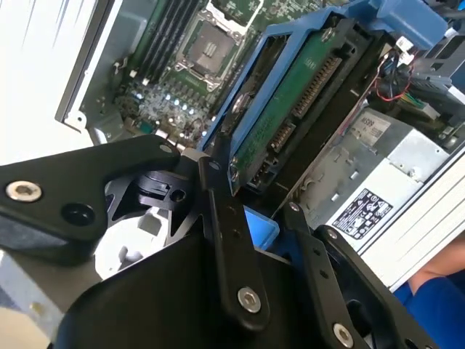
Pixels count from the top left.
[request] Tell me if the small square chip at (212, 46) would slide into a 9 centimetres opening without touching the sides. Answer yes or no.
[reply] yes
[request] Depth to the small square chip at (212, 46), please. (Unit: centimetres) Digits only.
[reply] 43
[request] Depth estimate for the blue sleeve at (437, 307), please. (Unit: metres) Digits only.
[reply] 0.76
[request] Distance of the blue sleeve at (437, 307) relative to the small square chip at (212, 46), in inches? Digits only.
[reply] 34
